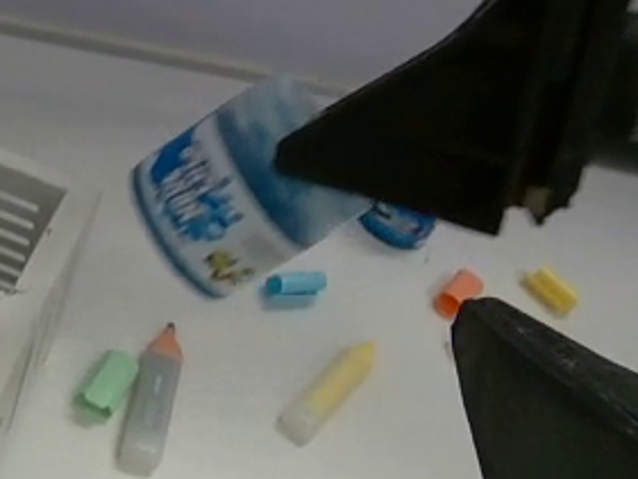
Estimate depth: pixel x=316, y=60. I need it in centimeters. Roughly 85.0 cm.
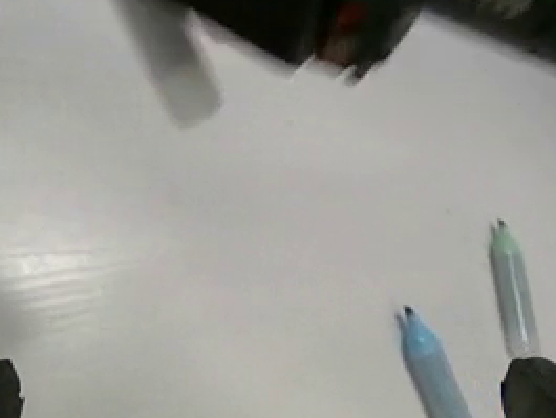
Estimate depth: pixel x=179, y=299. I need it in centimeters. Roughly 38.9 cm.
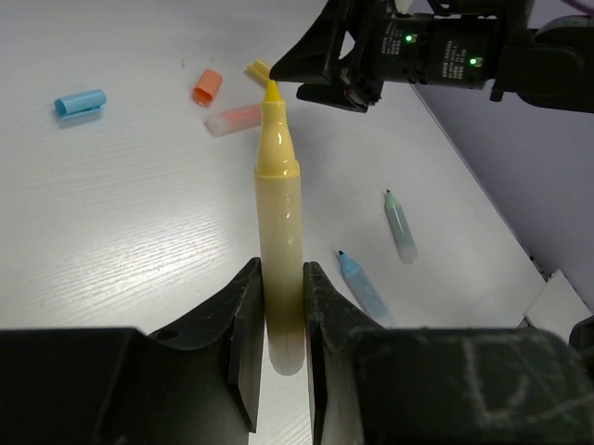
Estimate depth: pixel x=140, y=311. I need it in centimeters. Roughly 28.9 cm.
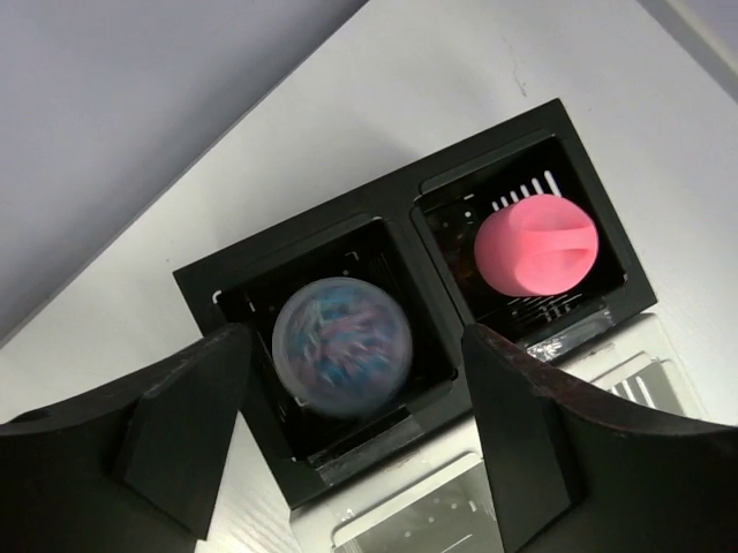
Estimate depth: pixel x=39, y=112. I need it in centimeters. Roughly 20.0 cm.
